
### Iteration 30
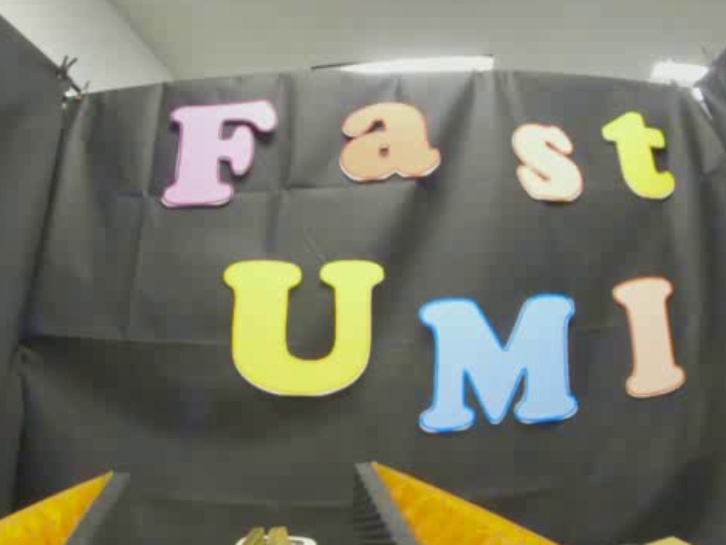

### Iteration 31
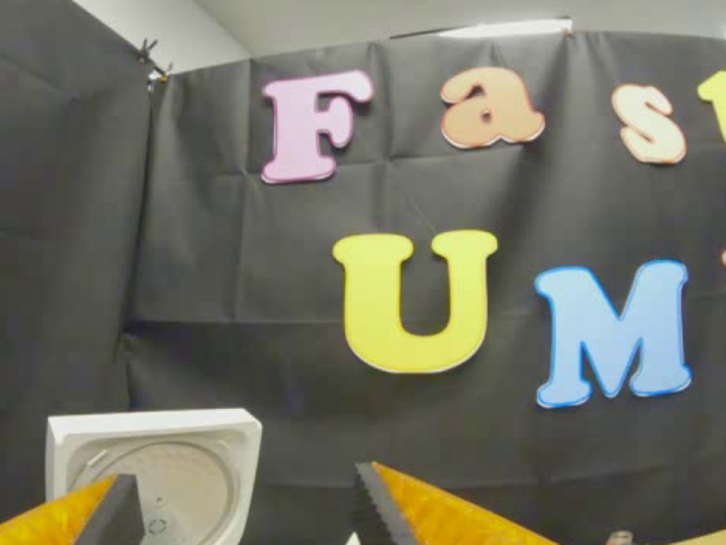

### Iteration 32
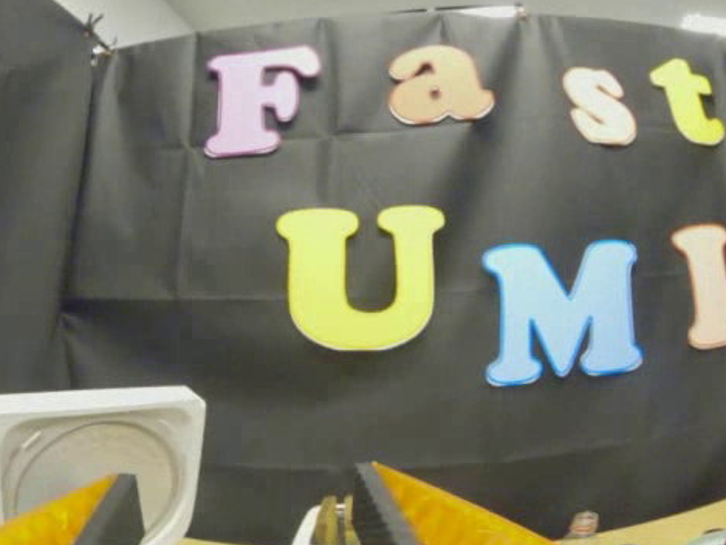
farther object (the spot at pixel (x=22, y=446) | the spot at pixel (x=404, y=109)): the spot at pixel (x=404, y=109)
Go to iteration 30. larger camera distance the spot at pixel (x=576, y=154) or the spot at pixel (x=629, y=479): the spot at pixel (x=576, y=154)
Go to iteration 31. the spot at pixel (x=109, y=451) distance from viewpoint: 410 millimeters
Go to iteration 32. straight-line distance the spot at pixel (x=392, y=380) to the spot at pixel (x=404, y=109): 667 millimeters
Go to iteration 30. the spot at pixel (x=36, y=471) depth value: 875 millimeters
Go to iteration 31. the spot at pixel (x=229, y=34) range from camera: 2982 millimeters
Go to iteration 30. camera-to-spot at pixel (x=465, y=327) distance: 1025 millimeters
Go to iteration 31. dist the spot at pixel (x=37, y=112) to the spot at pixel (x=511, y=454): 1300 millimeters
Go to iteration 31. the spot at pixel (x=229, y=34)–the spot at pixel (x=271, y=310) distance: 2825 millimeters
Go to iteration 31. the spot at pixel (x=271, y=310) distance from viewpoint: 1069 millimeters
